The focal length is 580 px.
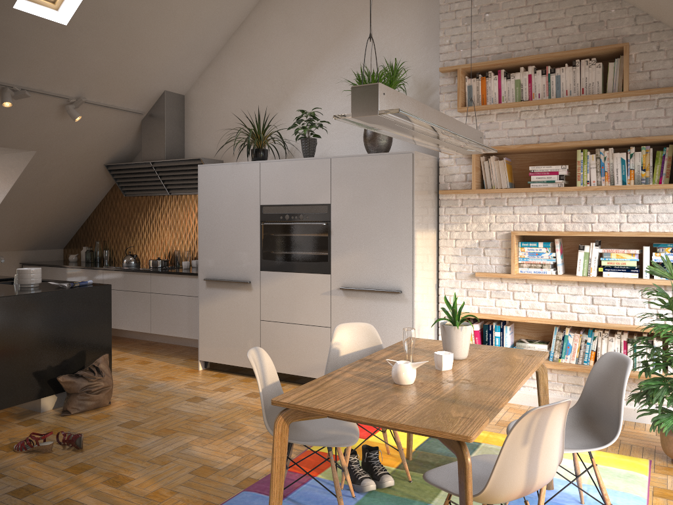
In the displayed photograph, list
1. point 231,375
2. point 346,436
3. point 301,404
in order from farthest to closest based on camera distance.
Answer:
point 231,375
point 346,436
point 301,404

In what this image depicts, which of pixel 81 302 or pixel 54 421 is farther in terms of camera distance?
pixel 81 302

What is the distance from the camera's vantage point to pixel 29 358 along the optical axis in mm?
4311

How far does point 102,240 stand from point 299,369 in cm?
378

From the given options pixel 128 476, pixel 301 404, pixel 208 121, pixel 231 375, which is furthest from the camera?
pixel 208 121

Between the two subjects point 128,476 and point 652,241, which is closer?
point 128,476

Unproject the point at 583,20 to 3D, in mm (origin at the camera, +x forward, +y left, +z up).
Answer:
(4390, -1865, 1565)

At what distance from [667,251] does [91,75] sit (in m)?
5.30

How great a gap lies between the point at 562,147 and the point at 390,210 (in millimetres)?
1406

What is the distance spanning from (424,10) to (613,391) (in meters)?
3.82

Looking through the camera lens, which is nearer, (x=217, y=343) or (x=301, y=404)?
(x=301, y=404)

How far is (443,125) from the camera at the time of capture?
2.65m

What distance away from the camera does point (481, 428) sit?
6.46ft

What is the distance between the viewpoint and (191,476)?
10.9 ft

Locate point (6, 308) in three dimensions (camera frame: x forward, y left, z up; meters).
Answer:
(4.16, 2.36, -0.58)

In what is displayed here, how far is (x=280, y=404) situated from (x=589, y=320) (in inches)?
119

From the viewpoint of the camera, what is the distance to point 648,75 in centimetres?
418

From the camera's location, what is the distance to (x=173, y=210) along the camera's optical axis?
689cm

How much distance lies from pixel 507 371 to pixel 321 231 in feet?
8.29

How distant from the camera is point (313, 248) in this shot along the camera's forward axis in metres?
5.01

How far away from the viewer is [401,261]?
15.1ft

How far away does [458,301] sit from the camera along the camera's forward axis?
4.89 metres

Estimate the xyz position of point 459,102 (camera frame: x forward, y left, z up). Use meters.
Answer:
(4.80, -1.01, 1.03)
